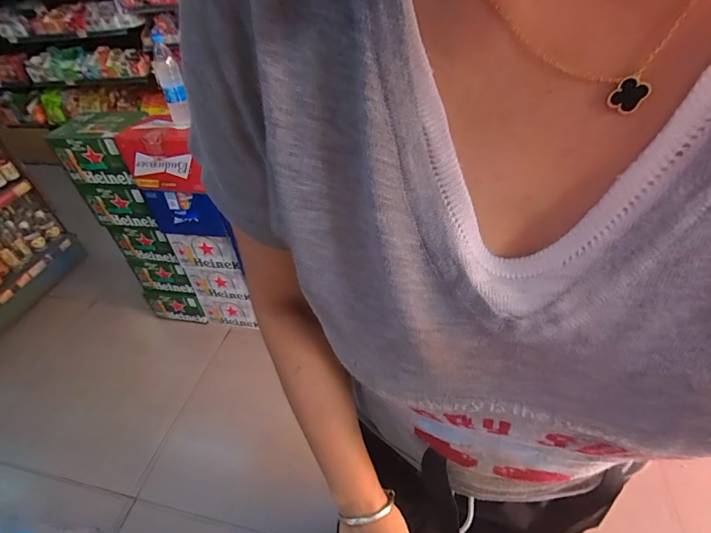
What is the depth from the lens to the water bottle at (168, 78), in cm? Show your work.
Edges: (154, 28), (183, 128)
Actual size across the view ~ 31.1 cm
Size in pixels = sqrt((183 - 154)**2 + (128 - 28)**2) = 104 px
Focal length ~ 380 px
Depth = focal length * actual size / size in pixels = 380 * 31.1 / 104 = 113.6 cm
